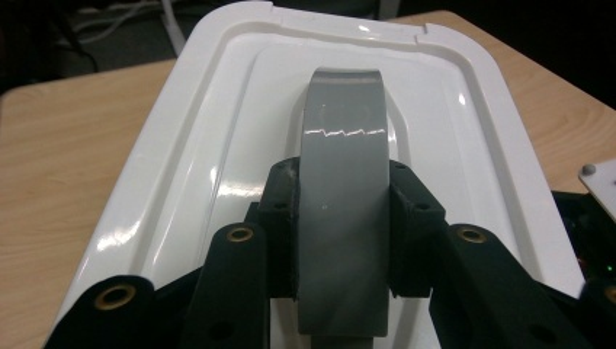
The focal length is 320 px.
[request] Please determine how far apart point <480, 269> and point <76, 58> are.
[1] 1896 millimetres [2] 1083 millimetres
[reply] 1
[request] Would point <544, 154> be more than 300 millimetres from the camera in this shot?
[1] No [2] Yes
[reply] 2
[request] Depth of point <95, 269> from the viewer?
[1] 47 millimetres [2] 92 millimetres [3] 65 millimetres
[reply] 2
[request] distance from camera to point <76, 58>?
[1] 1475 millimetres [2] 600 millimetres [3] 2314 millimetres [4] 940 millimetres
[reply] 1
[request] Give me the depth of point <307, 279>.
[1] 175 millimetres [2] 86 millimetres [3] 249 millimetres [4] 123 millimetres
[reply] 2
